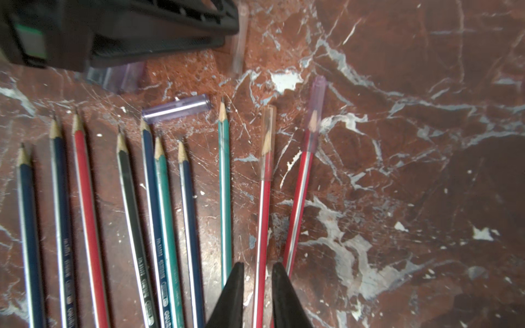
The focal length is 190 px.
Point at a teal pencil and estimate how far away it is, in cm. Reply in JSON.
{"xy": [223, 119], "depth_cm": 12.7}
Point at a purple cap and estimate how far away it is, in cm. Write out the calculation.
Pixel: (192, 105)
Edges: (142, 116), (209, 101)
Size in pixels = √((209 - 142)² + (116 - 101)²) = 69 px
Actual size ≈ 4.8 cm
Depth = focal length · actual size / size in pixels = 190 · 4.8 / 69 = 13.2 cm
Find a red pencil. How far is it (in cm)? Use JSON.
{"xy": [101, 311], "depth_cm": 12.8}
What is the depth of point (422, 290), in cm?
11.9
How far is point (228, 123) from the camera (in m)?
0.130
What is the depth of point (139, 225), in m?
0.130
